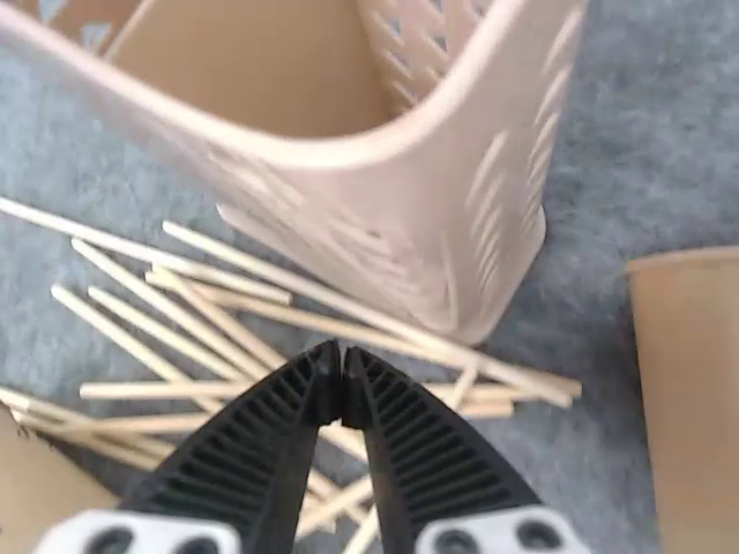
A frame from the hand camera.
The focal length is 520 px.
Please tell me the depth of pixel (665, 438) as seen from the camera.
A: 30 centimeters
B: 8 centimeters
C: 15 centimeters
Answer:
C: 15 centimeters
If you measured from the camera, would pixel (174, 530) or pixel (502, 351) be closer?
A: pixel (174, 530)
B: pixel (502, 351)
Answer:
A: pixel (174, 530)
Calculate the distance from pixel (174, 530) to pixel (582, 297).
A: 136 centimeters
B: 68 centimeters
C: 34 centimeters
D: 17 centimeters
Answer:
D: 17 centimeters
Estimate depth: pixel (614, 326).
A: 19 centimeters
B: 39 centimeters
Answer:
A: 19 centimeters
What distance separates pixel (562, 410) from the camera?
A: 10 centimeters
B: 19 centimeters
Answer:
B: 19 centimeters
